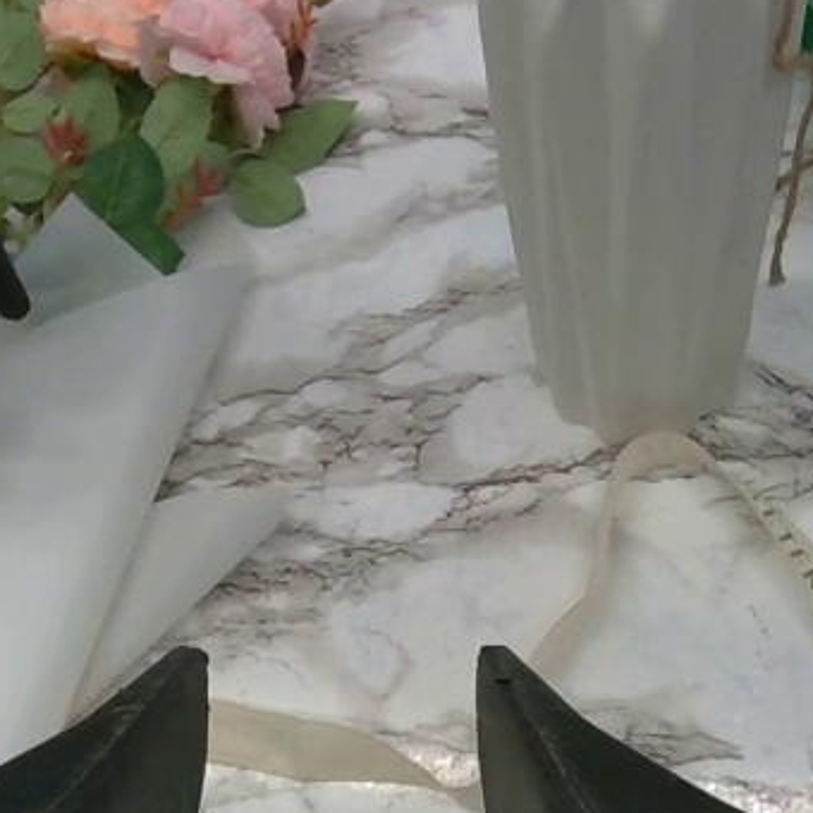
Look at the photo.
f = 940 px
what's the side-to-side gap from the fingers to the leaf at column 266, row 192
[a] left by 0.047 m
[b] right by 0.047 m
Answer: [a] left by 0.047 m
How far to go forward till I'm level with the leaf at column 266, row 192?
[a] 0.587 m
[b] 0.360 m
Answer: [b] 0.360 m
